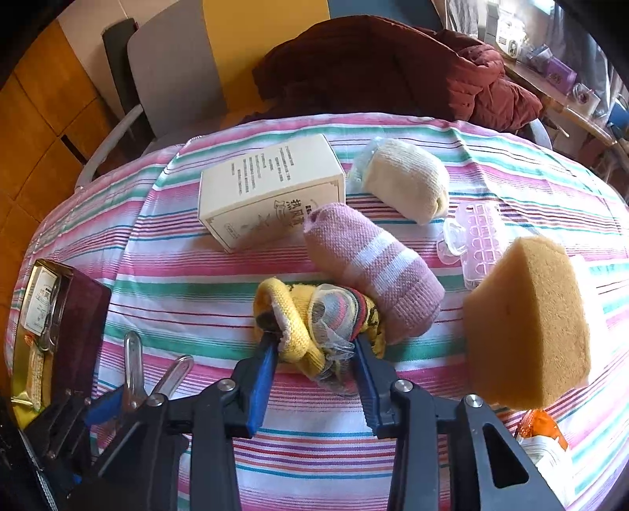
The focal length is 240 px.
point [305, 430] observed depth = 5.0 inches
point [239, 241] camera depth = 6.8 inches
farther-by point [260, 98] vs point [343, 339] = 20.1 inches
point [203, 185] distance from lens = 5.9 inches
